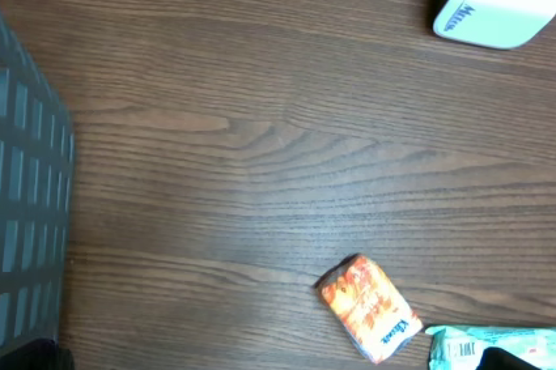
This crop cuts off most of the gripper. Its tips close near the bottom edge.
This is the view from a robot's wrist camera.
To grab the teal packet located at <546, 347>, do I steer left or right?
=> Right
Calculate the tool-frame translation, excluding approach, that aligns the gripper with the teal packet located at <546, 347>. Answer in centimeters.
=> Right 22.6cm, then down 17.5cm
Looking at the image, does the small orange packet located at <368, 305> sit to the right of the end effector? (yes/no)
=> Yes
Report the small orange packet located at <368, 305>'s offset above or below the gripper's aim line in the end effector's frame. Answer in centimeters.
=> Down 14.0cm
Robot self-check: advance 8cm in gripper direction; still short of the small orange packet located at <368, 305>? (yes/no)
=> Yes
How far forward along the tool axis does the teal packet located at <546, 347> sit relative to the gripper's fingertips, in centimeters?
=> Approximately 19.0cm
